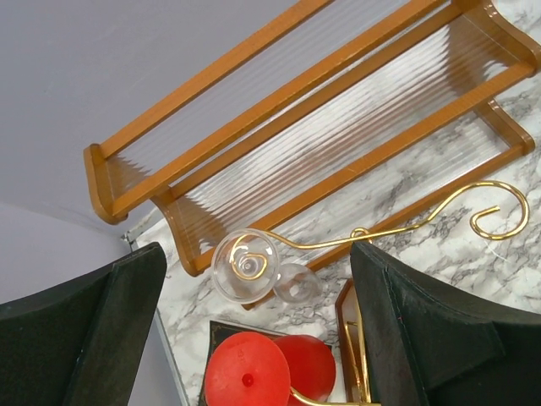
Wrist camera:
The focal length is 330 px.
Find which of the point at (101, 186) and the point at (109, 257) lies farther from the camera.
The point at (109, 257)
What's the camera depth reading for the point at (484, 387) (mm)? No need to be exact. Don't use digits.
Sixty-one millimetres
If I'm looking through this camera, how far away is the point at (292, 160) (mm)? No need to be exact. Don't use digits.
Six hundred twenty-nine millimetres
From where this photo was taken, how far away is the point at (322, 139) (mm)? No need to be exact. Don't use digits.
Six hundred twenty millimetres
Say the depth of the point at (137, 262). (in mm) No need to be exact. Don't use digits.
One hundred nineteen millimetres
